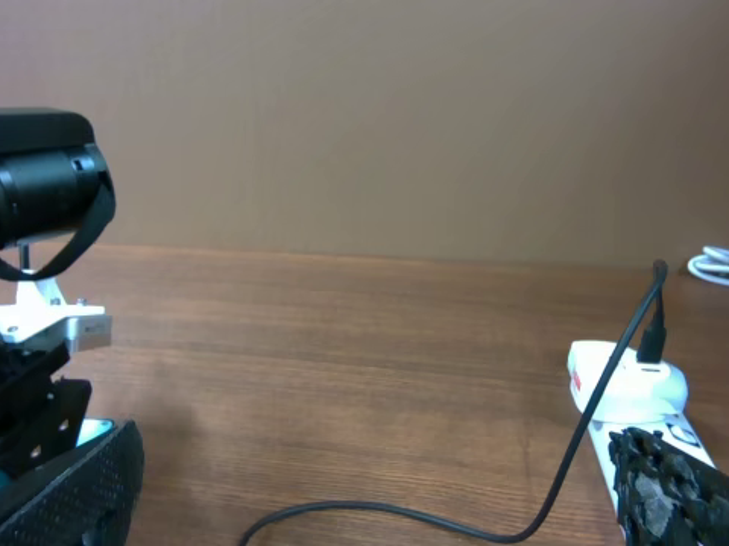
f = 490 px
Please report the distance between the lens and pixel (419, 175).
Answer: roughly 595 millimetres
what depth is pixel (281, 264) at
Answer: roughly 623 millimetres
Can you tell how far pixel (107, 72) is from the camera?
Answer: roughly 590 millimetres
Pixel (483, 214) and pixel (20, 296): which one is nearer to the camera?
Answer: pixel (20, 296)
